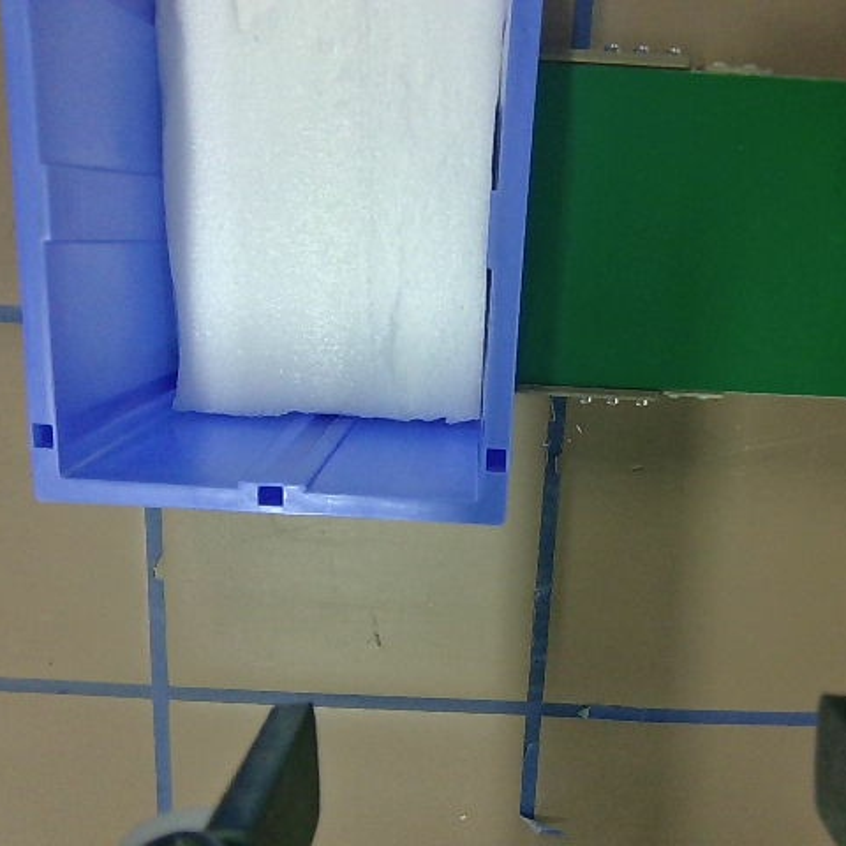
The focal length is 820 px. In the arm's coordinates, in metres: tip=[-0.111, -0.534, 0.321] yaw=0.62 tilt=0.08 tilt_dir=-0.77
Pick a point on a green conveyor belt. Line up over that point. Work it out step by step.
Green conveyor belt: at (741, 233)
Spot straight below the gripper: (512, 415)
Offset right in the picture ≈ 0.109 m
Offset up in the picture ≈ 0.100 m
Picture right, in the arm's axes = (cos(yaw), sin(yaw)) = (cos(0.62), sin(0.62)) = (0.814, 0.581)
Picture up, in the arm's axes = (-sin(yaw), cos(yaw)) = (-0.581, 0.814)
Move = offset right × picture right + offset up × picture up = 0.109 × (0.814, 0.581) + 0.100 × (-0.581, 0.814) = (0.031, 0.145) m
Target = tip + move = (-0.111, -0.534) + (0.031, 0.145) = (-0.080, -0.389) m
Length of the move = √(0.031² + 0.145²) = 0.148 m
Lined up before moving (within 0.02 m)? 0.148 ≥ 0.02, so no
